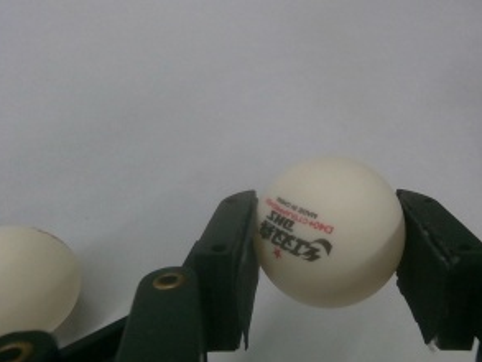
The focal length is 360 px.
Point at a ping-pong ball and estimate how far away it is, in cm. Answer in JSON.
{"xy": [331, 221], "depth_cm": 6.8}
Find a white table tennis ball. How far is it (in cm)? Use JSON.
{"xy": [10, 275], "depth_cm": 10.6}
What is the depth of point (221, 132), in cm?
19.9
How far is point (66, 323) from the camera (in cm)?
13.4
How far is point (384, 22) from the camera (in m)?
0.299
